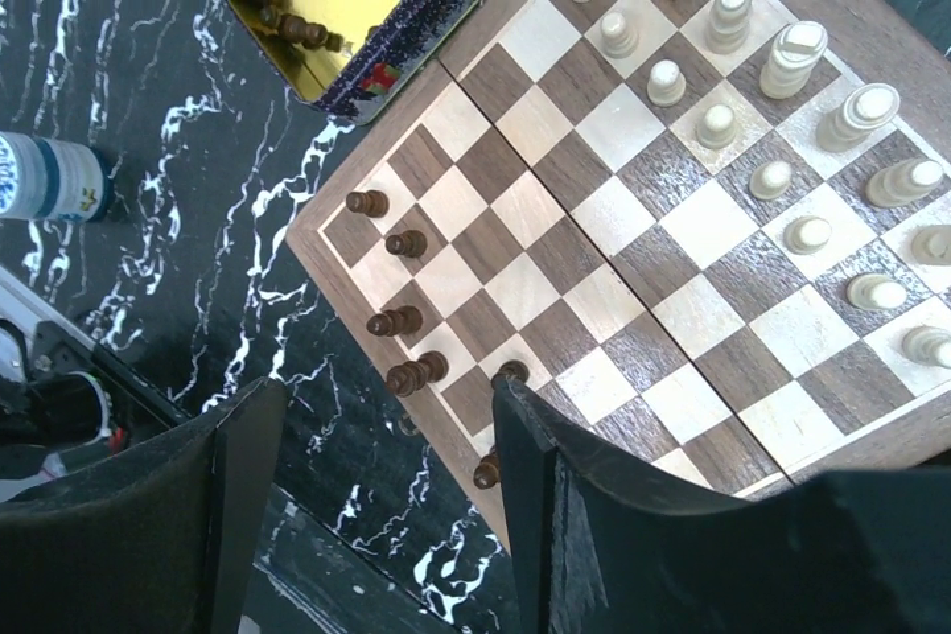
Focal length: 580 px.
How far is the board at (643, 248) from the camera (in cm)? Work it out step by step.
Physical span ≈ 28.2 cm
Endpoints: (325, 248), (908, 248)
Span in pixels = 908 - 325 = 583 px
Distance = focal length * physical span / span in pixels = 580 * 28.2 / 583 = 28.1 cm
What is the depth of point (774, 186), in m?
0.23
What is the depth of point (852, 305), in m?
0.24
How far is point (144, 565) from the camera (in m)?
0.07
